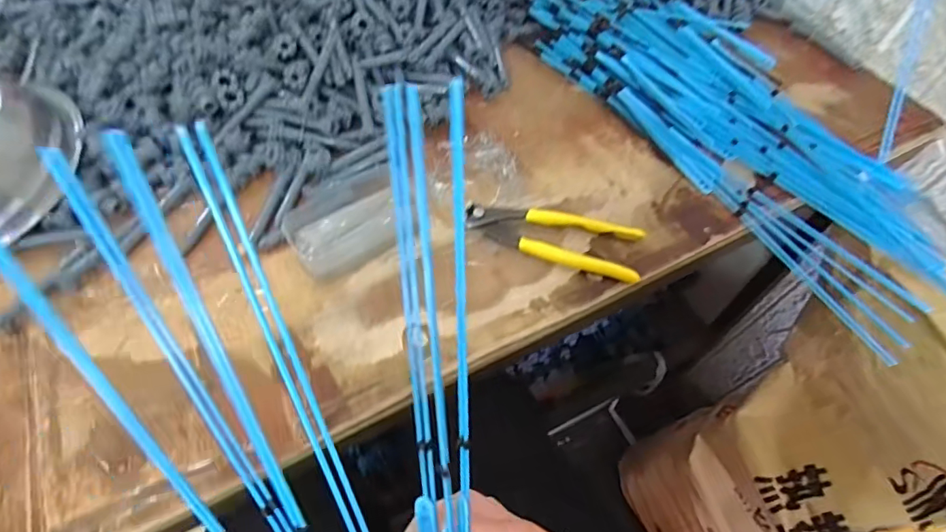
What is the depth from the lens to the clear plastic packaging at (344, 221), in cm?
46.5
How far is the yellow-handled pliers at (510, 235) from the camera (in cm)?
46.4
